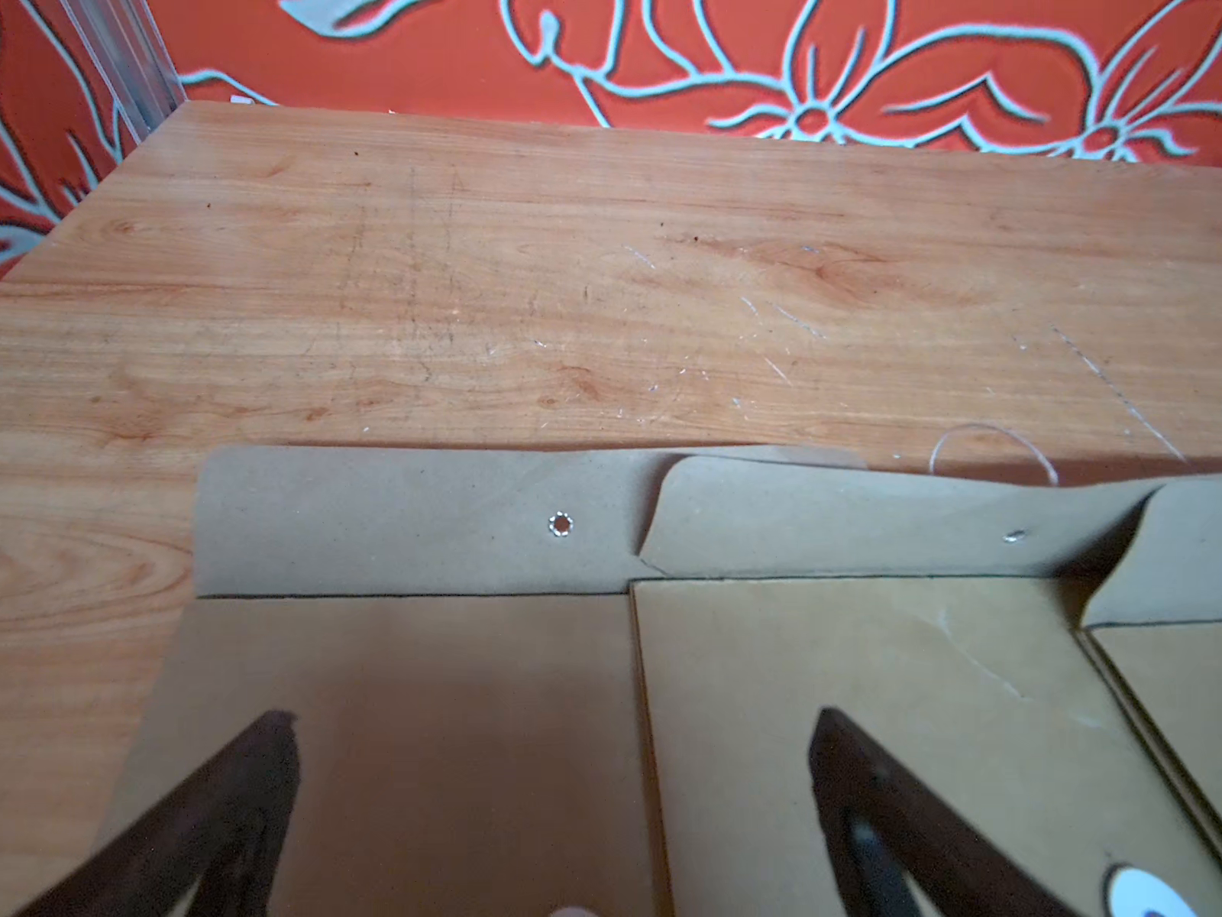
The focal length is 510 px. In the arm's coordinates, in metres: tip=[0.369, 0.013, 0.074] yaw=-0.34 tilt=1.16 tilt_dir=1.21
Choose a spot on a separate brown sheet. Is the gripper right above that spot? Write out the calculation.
Separate brown sheet: at (472, 804)
Spot straight below the gripper: (543, 785)
Offset right in the image: about -0.019 m
Offset up in the image: about -0.004 m
Image right, in the arm's axes = (cos(yaw), sin(yaw)) = (cos(-0.34), sin(-0.34)) = (0.943, -0.333)
Image up, in the arm's axes = (-sin(yaw), cos(yaw)) = (0.333, 0.943)
Move = offset right * image right + offset up * image up = -0.019 * (0.943, -0.333) + (-0.004) * (0.333, 0.943) = (-0.019, 0.003) m
New position = tip + move = (0.369, 0.013) + (-0.019, 0.003) = (0.350, 0.016) m
Length of the move = sqrt((-0.019)^2 + 0.003^2) = 0.019 m
Lined up (within 0.02 m)? 0.019 < 0.02, so yes
